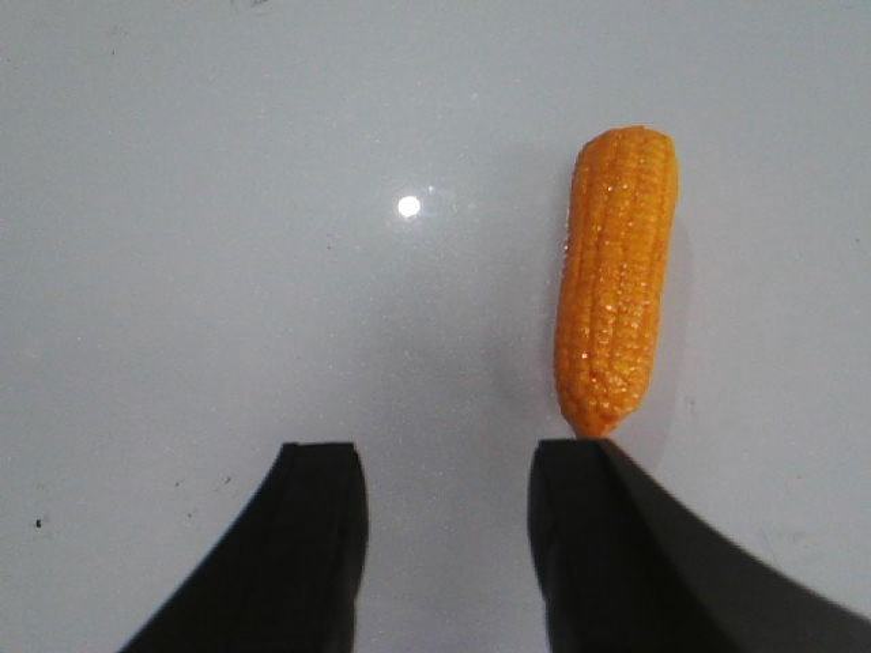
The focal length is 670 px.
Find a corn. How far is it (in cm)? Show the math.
Pixel: (623, 184)
Edge pixels: (564, 276), (661, 287)
Apparent size = √((661 − 564)² + (287 − 276)²) = 98 px
Actual size ≈ 3.7 cm
Distance = focal length × actual size / apparent size = 670 × 3.7 / 98 = 25.3 cm
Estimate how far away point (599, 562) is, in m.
0.087
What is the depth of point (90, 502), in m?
0.300
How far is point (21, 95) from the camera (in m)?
0.403
